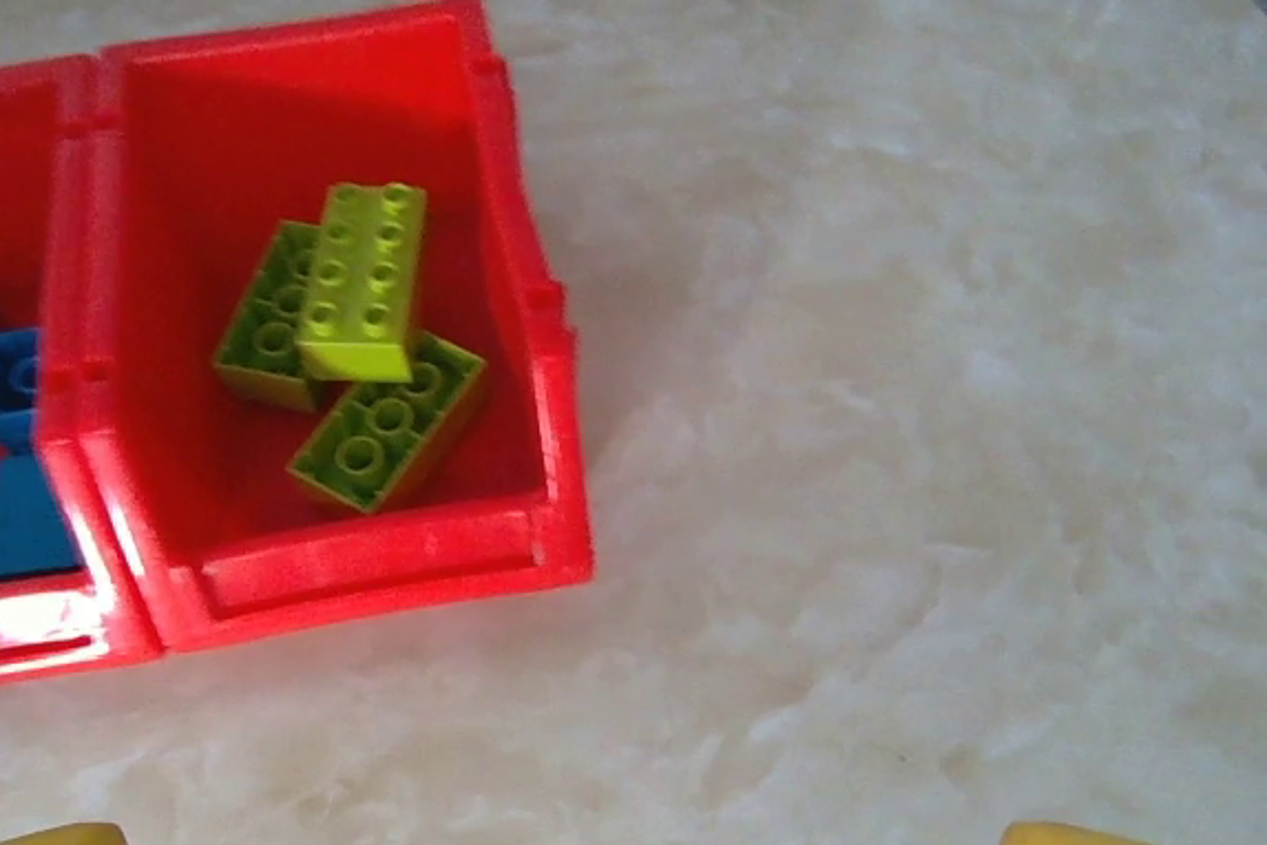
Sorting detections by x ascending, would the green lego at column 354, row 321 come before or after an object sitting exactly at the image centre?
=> Before.
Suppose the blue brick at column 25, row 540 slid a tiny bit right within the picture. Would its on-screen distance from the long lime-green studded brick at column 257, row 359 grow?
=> No.
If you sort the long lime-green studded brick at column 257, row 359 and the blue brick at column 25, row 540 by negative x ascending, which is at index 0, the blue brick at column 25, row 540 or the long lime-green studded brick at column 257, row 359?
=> The long lime-green studded brick.
